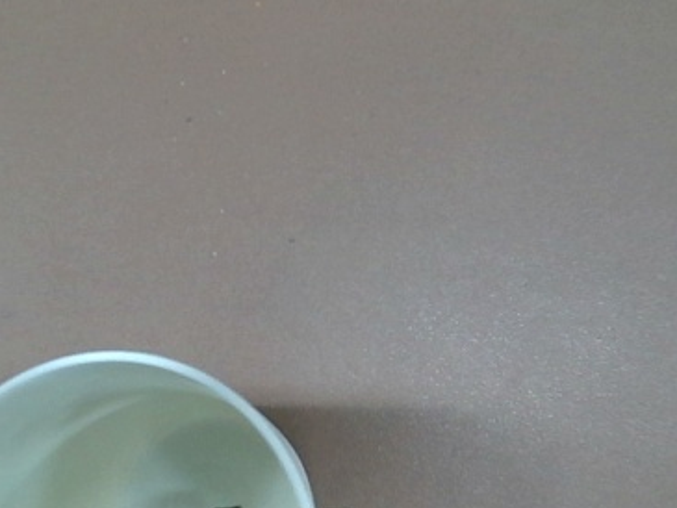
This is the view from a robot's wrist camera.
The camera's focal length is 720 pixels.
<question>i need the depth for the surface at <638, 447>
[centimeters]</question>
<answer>Approximately 19.8 centimeters</answer>
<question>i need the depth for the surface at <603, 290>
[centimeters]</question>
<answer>Approximately 20.6 centimeters</answer>
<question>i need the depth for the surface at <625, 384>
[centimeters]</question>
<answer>Approximately 20.1 centimeters</answer>
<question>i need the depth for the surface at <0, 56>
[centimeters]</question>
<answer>Approximately 22.4 centimeters</answer>
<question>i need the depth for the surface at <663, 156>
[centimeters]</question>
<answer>Approximately 21.4 centimeters</answer>
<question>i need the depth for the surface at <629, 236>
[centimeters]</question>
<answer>Approximately 20.9 centimeters</answer>
